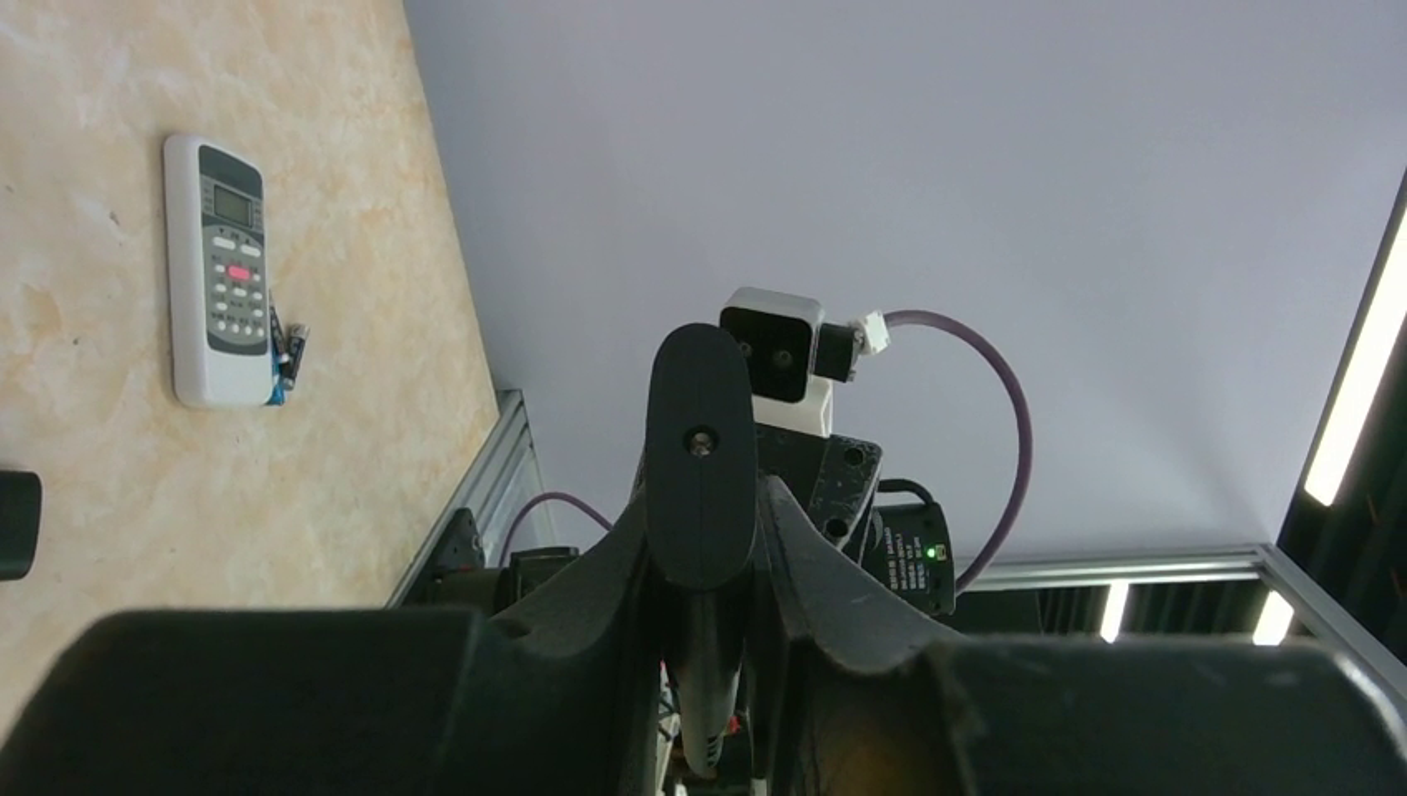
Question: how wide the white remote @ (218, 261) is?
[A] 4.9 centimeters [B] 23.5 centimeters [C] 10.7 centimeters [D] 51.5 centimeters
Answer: A

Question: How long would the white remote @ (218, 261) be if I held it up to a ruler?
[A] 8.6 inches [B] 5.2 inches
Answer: B

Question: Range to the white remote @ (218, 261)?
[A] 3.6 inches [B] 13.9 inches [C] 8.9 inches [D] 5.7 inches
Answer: B

